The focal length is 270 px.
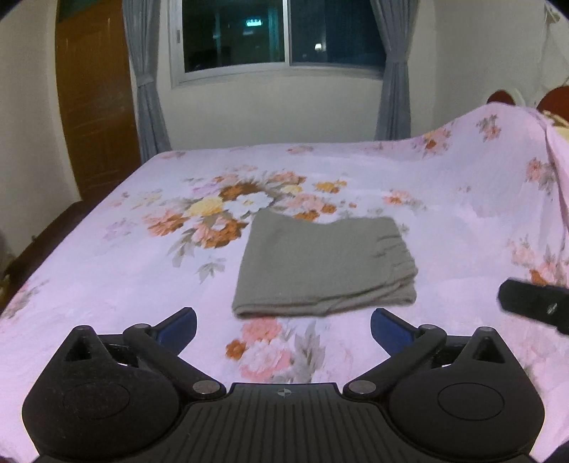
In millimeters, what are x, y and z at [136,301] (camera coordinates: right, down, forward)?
(-266, 97, 420)

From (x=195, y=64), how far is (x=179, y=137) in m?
0.605

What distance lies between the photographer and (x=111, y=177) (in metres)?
1.941

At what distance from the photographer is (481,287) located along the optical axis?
1.331 ft

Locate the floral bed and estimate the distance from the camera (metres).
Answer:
[107,285], 0.448 metres

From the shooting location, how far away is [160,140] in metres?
1.736

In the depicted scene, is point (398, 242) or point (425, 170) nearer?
point (398, 242)

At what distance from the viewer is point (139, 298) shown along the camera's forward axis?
1.396 feet

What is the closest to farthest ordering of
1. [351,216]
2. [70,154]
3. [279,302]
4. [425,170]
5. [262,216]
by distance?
[279,302] < [262,216] < [351,216] < [425,170] < [70,154]

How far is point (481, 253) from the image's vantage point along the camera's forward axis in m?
0.490

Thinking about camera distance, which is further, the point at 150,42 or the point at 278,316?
the point at 150,42

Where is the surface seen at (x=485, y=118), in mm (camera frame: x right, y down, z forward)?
(692, -441, 636)

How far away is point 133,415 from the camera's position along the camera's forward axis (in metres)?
0.044

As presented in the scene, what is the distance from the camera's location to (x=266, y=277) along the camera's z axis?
41.8 cm

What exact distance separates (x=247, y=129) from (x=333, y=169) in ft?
3.912

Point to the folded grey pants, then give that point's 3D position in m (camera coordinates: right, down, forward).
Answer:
(322,269), at (0.061, 0.036, 0.429)

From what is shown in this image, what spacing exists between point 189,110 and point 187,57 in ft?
1.513

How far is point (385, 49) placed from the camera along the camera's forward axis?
1.471 meters

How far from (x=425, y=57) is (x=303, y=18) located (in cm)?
100.6
